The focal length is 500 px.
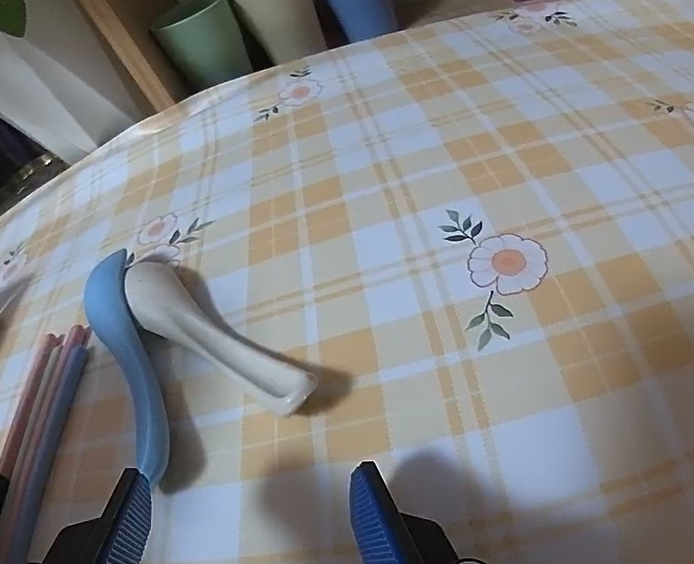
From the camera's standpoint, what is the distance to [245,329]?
192mm

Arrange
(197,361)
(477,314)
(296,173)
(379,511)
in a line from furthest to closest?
(296,173)
(197,361)
(477,314)
(379,511)

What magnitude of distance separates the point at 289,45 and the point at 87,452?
15.04 inches

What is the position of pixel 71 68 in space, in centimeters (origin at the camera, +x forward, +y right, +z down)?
(35.0, -22.1, -19.3)

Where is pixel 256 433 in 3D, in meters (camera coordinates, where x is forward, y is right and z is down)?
(0.156, -0.029, 0.050)

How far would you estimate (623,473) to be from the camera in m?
0.11

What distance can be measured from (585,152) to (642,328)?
3.95 inches

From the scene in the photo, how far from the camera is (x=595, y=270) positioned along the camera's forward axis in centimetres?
16.2

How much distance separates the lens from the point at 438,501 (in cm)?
12.4

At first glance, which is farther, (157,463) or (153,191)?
(153,191)

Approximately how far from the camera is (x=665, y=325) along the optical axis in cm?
13.8

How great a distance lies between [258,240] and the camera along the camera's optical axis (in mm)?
232

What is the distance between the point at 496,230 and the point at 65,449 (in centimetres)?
19.8

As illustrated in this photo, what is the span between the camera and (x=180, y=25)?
0.35 metres

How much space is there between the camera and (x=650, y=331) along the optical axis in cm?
13.9

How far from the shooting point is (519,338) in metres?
0.15

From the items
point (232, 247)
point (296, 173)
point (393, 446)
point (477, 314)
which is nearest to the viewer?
point (393, 446)

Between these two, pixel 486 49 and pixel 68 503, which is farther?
pixel 486 49

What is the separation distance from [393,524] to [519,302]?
0.10m

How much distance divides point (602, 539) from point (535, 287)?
0.09 meters

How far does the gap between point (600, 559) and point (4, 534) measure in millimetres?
213

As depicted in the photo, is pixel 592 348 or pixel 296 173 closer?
pixel 592 348

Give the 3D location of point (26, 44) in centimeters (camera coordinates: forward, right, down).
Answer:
(31.2, -24.4, -20.9)
